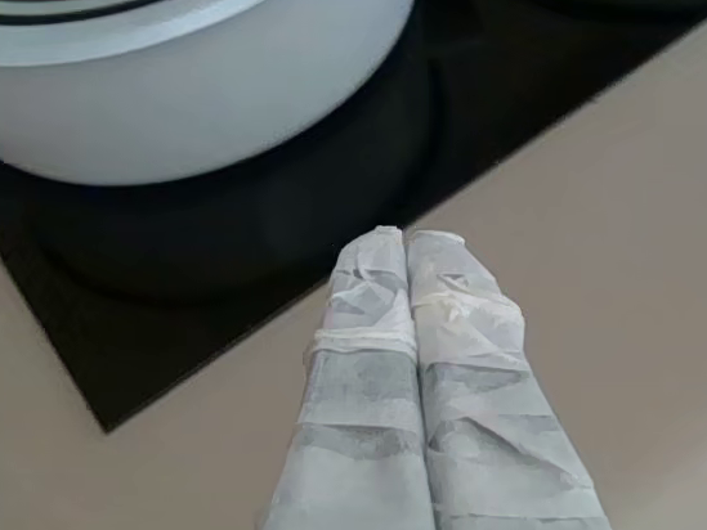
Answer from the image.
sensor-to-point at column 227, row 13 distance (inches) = 15.0
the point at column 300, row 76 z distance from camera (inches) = 17.5
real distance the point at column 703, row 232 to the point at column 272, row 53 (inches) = 9.1
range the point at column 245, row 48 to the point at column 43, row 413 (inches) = 8.1
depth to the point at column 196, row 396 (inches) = 15.9
